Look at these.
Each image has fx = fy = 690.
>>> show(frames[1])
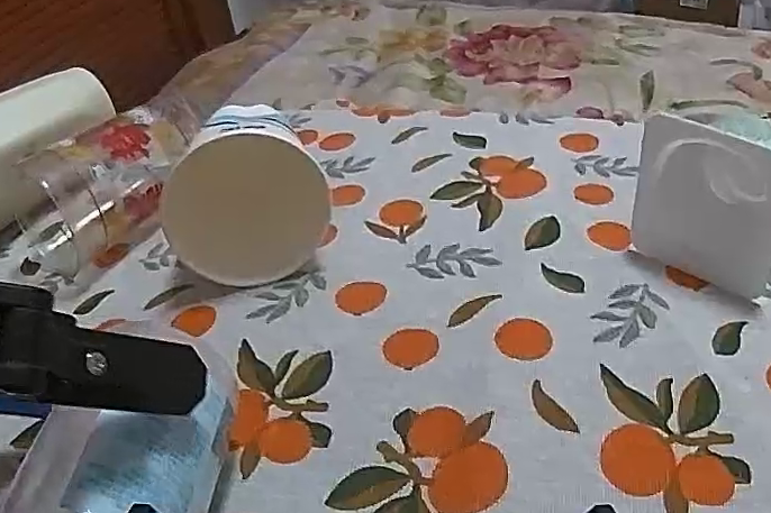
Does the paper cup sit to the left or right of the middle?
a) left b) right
a
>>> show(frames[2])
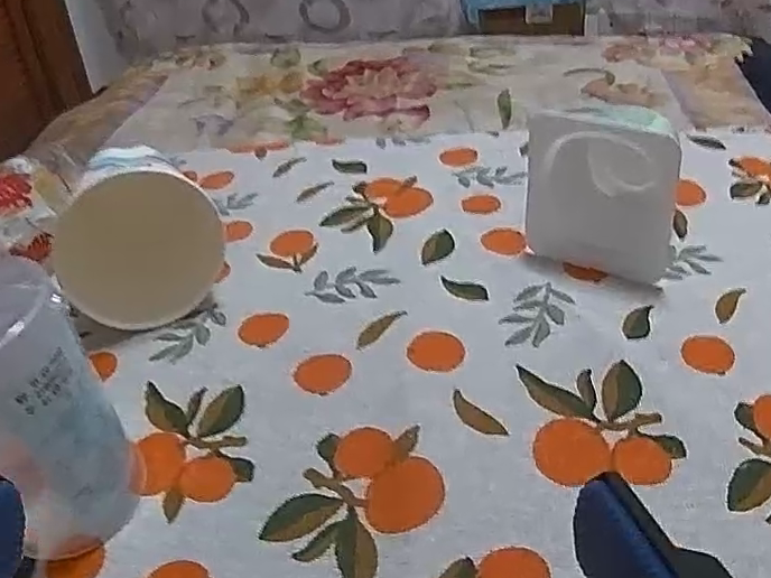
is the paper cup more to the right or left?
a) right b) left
b
